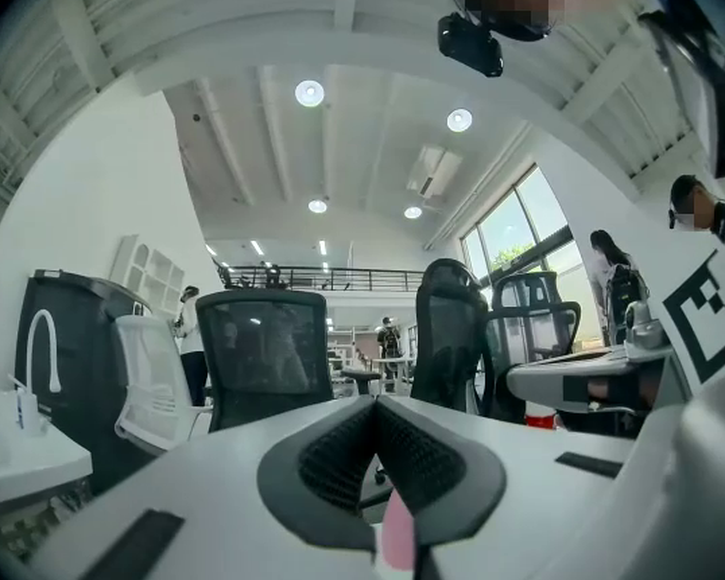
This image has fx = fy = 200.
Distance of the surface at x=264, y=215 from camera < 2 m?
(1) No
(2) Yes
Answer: (1)
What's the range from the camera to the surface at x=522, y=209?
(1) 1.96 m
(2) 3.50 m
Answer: (2)
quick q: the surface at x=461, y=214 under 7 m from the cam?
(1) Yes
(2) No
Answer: (1)
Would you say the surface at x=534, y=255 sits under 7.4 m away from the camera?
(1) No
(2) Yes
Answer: (2)
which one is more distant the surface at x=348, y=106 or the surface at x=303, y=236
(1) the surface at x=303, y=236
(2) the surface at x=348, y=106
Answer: (1)
